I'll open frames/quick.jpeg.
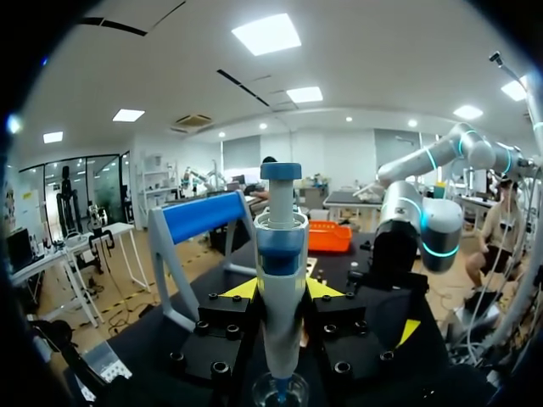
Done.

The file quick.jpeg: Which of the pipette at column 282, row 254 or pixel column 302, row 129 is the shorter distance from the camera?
pipette at column 282, row 254

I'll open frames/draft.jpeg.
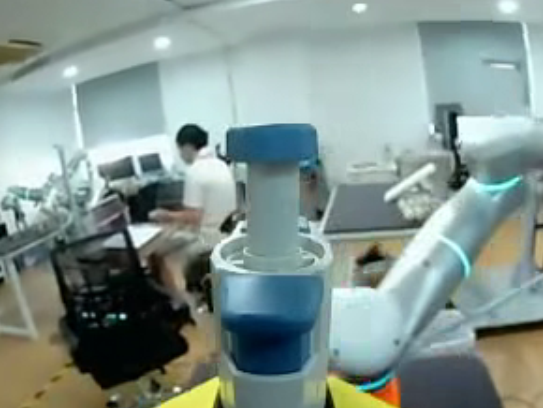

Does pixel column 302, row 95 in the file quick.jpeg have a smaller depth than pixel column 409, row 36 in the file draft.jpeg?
yes

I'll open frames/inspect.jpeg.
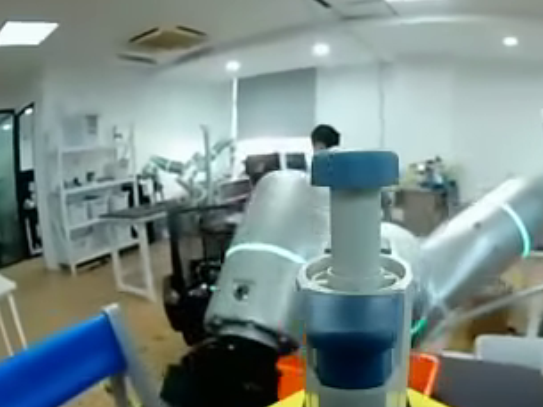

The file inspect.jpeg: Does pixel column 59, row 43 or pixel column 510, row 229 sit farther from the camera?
pixel column 59, row 43

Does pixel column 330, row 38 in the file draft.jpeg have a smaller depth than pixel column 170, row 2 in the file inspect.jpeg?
no

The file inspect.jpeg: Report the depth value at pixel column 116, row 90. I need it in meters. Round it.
5.0

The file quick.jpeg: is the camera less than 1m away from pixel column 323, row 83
no

